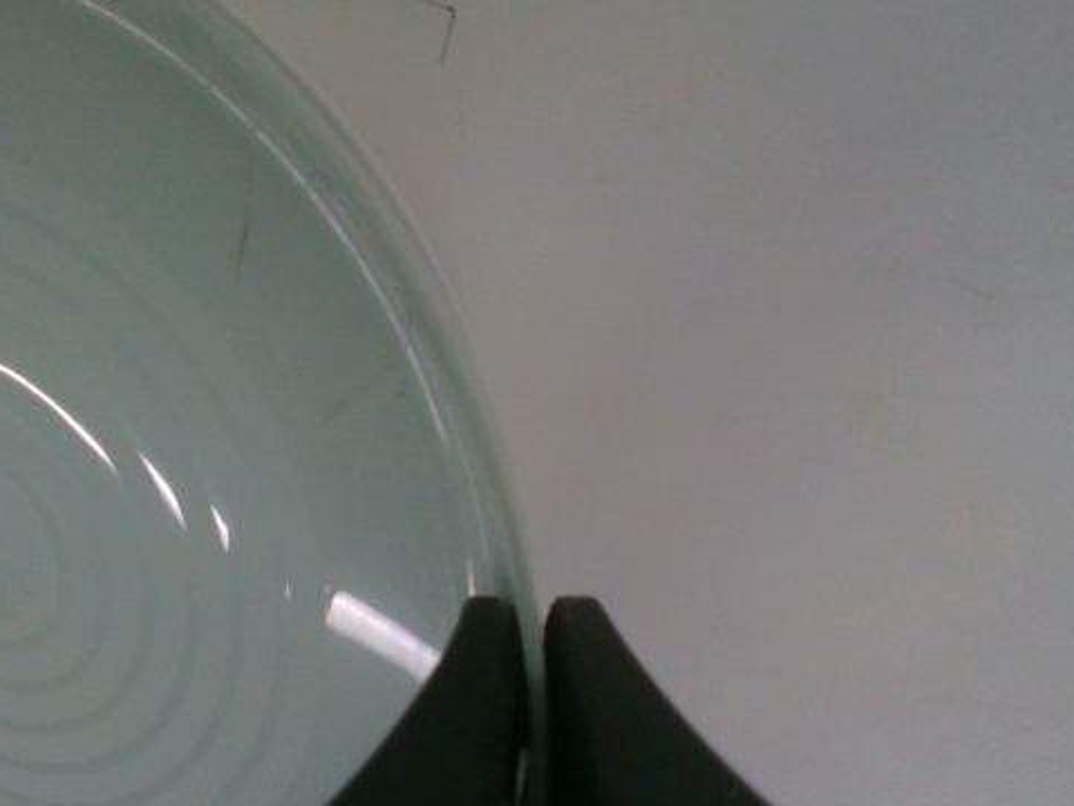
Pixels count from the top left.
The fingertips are 2.1in off the table.
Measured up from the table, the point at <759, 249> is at 0.0in.
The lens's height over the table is 6.3in.
